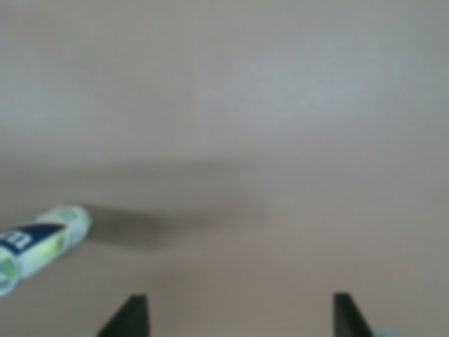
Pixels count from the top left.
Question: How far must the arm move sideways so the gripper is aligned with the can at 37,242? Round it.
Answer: 32 centimetres left

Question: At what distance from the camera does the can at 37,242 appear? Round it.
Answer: around 46 centimetres

